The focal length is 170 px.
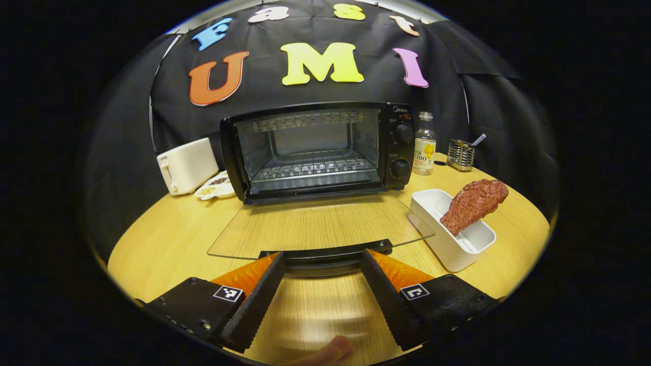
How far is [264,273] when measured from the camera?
0.325 ft

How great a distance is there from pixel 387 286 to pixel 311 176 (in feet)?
0.811

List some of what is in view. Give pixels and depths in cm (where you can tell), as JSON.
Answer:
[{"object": "food", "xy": [474, 204]}, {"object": "white tray", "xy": [452, 243], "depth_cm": 12.1}, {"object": "dark handle", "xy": [325, 251], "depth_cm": 15.2}, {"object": "electric oven", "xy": [315, 150], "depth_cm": 46.1}, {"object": "wooden table", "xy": [168, 243]}]

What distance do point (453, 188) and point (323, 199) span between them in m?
0.307

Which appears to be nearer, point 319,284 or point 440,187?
point 319,284

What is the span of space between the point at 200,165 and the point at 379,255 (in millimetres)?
551

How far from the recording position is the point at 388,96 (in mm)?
554

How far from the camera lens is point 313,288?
0.451 feet

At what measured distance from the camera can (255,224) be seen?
0.809ft

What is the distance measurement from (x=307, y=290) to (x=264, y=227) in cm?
13.6

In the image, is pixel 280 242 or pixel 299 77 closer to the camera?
pixel 280 242

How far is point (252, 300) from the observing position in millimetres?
64

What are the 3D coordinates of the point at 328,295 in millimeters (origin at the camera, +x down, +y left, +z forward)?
(124, -5, 129)

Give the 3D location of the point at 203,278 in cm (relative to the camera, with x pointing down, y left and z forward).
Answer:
(13.6, 15.6, 13.1)

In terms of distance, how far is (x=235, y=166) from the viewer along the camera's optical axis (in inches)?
9.82

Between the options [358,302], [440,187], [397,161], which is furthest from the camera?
[440,187]

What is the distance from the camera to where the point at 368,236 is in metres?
0.205

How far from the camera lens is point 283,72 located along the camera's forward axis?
0.479 m
